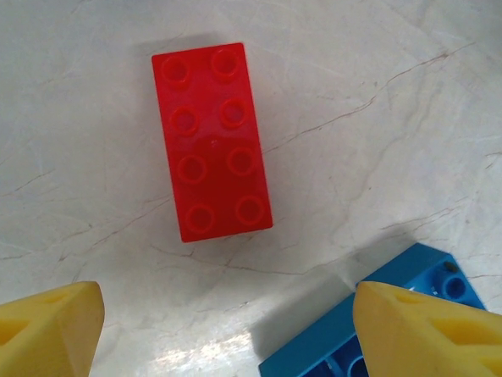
Q: Which side should the blue brick near (329,333) be moved toward, right or left in this photo, to come in line with the gripper?
A: left
Q: If the blue brick near (329,333) stays put, which way does the red eight-stud brick near (212,142) go to reach it, right or left?
A: right
Q: If the robot picked up the blue brick near (329,333) and carried it over to the red eight-stud brick near (212,142), would it move up or down in the image?
A: up
Q: Suppose the gripper extends 3 centimeters forward. Do the fingertips end up short of the point level with the blue brick near (329,333)? Return a boolean.
A: False
